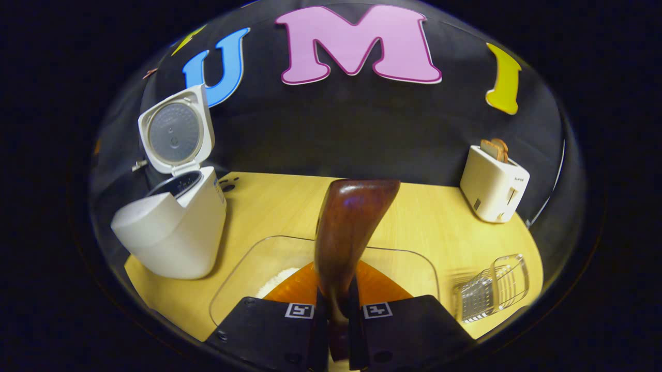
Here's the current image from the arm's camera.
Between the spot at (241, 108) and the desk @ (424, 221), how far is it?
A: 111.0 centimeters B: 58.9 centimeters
B

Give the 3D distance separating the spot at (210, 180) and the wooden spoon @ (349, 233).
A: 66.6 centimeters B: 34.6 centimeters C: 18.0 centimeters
B

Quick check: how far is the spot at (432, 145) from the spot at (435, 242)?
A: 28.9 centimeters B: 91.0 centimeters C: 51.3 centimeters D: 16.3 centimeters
A

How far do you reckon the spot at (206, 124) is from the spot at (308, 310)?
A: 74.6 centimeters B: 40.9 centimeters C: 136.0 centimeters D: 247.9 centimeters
B

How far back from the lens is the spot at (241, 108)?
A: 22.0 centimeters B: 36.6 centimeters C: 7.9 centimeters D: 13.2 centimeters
B

